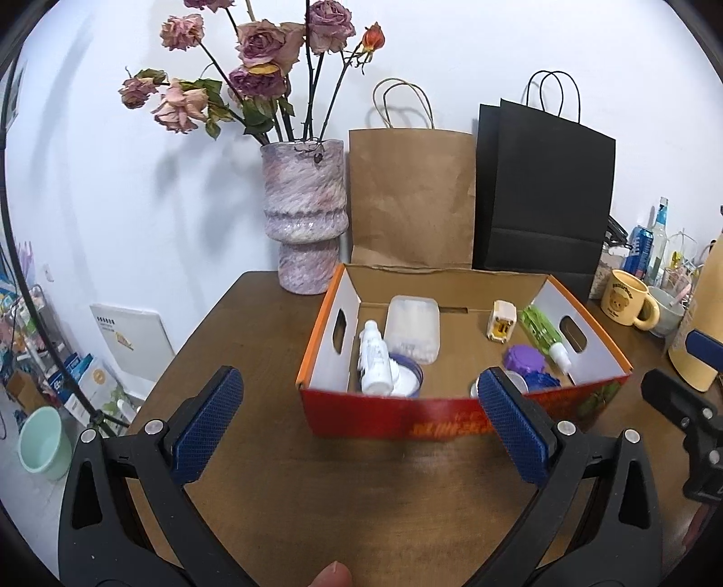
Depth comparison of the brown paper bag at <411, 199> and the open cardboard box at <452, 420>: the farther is the brown paper bag.
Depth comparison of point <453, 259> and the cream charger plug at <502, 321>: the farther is point <453, 259>.
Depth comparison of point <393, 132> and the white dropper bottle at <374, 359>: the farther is point <393, 132>.
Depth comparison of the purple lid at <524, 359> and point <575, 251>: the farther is point <575, 251>.
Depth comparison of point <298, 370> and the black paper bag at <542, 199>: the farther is the black paper bag at <542, 199>.
